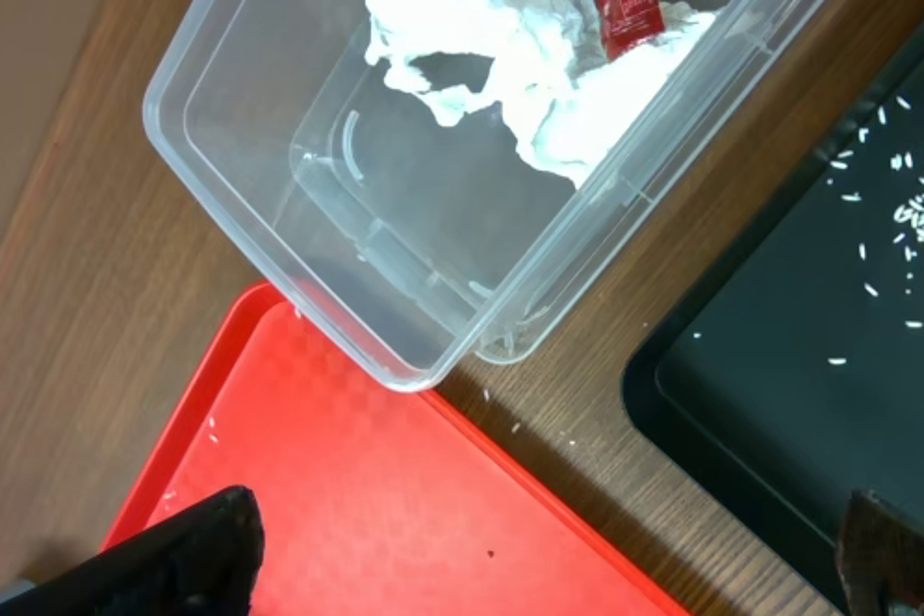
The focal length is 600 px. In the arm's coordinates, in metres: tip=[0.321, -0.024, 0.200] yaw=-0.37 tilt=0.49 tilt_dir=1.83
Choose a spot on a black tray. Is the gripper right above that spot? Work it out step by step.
Black tray: at (791, 429)
Going straight down, the gripper lands at: (679, 354)
Error right in the picture ≈ 0.052 m
Error up in the picture ≈ -0.032 m
Picture right, in the arm's axes = (cos(yaw), sin(yaw)) = (cos(-0.37), sin(-0.37)) = (0.932, -0.362)
Picture up, in the arm's axes = (-sin(yaw), cos(yaw)) = (0.362, 0.932)
Move = error right × picture right + error up × picture up = 0.052 × (0.932, -0.362) + (-0.032) × (0.362, 0.932) = (0.037, -0.049) m
New position = tip + move = (0.321, -0.024) + (0.037, -0.049) = (0.358, -0.073) m
Length of the move = √(0.037² + (-0.049)²) = 0.061 m
Lined up (within 0.02 m)? 0.061 ≥ 0.02, so no
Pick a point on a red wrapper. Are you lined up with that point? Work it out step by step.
Red wrapper: at (635, 19)
Going straight down, the gripper lands at: (679, 354)
Error right in the picture ≈ -0.016 m
Error up in the picture ≈ 0.147 m
Picture right, in the arm's axes = (cos(yaw), sin(yaw)) = (cos(-0.37), sin(-0.37)) = (0.932, -0.362)
Picture up, in the arm's axes = (-sin(yaw), cos(yaw)) = (0.362, 0.932)
Move = error right × picture right + error up × picture up = -0.016 × (0.932, -0.362) + 0.147 × (0.362, 0.932) = (0.038, 0.143) m
New position = tip + move = (0.321, -0.024) + (0.038, 0.143) = (0.359, 0.119) m
Length of the move = √(0.038² + 0.143²) = 0.148 m
Lined up (within 0.02 m)? 0.148 ≥ 0.02, so no
